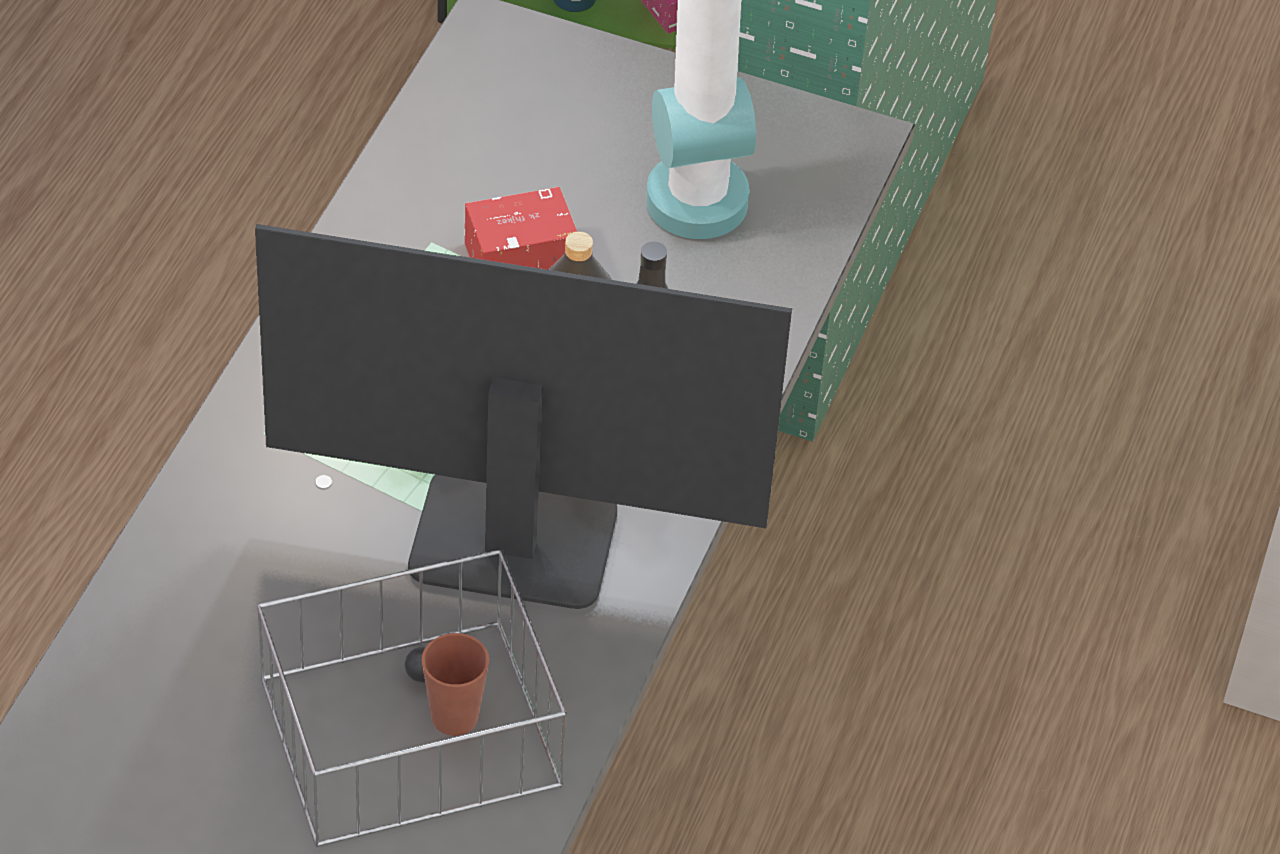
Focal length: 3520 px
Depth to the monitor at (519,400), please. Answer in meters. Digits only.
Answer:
3.80
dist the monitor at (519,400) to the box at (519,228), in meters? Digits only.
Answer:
0.50
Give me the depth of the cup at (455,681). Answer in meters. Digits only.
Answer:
3.86
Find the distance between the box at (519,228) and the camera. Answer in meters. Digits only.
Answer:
4.26
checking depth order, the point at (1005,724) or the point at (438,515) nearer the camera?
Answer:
point at (438,515)
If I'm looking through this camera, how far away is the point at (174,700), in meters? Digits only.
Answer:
3.86
